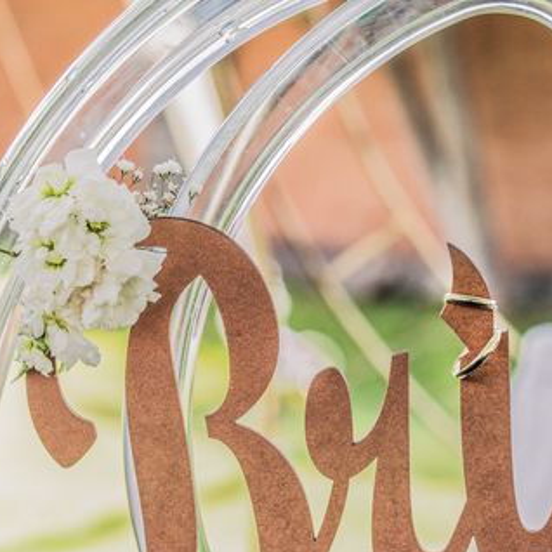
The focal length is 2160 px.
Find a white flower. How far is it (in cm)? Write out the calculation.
Location: (82, 257)
Edges: (49, 372), (118, 164)
Size in the image = √((118 − 49)² + (372 − 164)²) = 219 px
True size ≈ 8.0 cm
Distance from the camera = focal length × true size ÷ size in the image = 2160 × 8.0 ÷ 219 = 78.9 cm
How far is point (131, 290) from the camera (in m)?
0.78
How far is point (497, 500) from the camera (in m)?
0.80
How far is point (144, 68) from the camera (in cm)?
83.3
